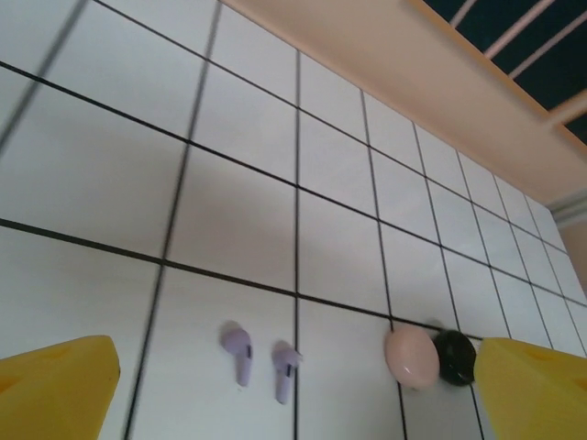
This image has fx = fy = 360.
Operator: What's the spatial distance between pixel (x=362, y=411) and pixel (x=135, y=297), in centimeters? Just the number.
Robot: 17.6
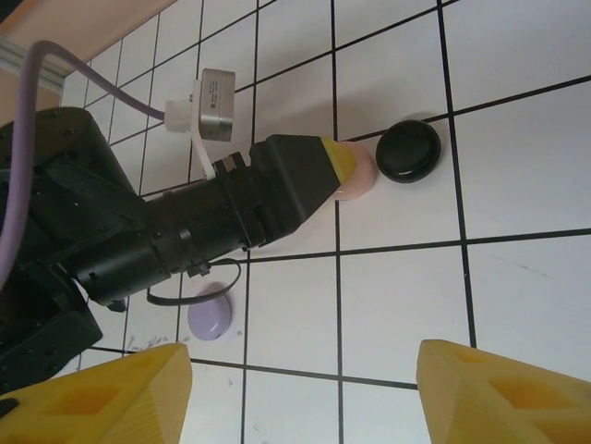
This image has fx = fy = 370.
Operator: What's the spatial distance between pixel (x=404, y=35) and pixel (x=460, y=405), in centimeters? Just the number.
Robot: 32.5
